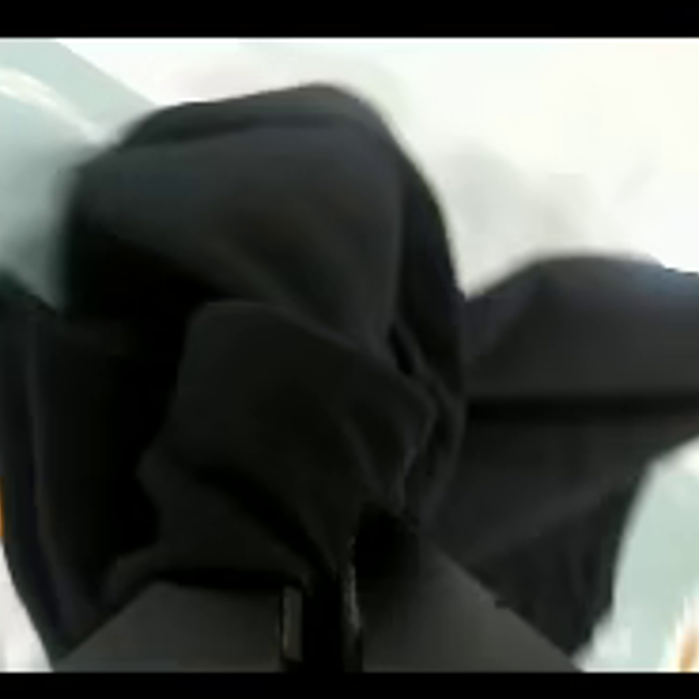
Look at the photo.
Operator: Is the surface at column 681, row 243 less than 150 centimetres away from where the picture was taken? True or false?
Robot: true
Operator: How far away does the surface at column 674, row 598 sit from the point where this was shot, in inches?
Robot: 27.1 inches
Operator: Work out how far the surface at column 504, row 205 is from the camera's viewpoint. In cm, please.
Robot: 46.0 centimetres
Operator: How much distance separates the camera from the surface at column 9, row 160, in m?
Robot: 0.273 metres
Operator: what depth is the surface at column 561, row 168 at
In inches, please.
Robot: 19.4 inches
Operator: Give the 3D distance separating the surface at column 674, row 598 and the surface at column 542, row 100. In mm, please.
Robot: 411 millimetres
